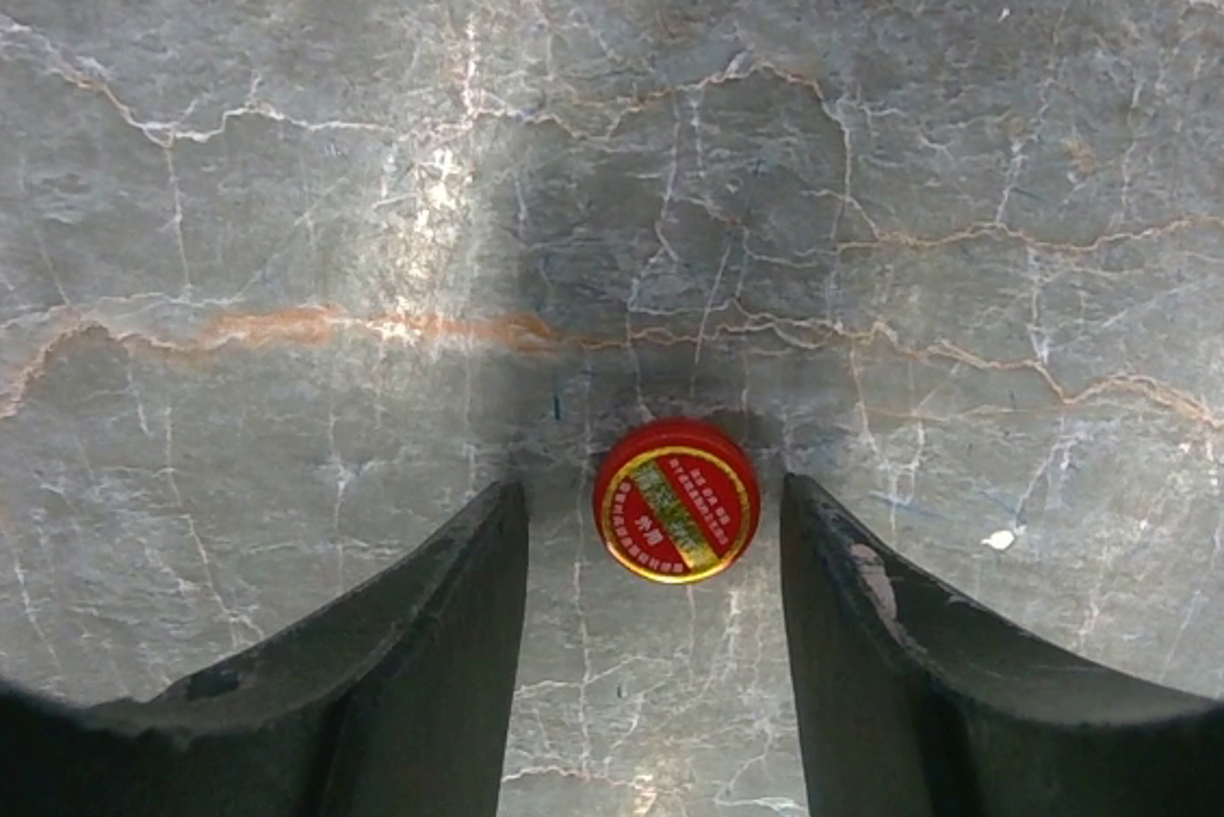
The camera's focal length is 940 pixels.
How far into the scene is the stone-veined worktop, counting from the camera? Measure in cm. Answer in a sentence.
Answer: The distance between the lens and the stone-veined worktop is 13.2 cm.
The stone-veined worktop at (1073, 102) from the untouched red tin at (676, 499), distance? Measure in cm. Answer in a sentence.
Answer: The segment joining the stone-veined worktop and the untouched red tin has a length of 8.1 cm.
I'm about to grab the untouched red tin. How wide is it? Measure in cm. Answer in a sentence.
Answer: The breadth of the untouched red tin is about 2.5 cm.
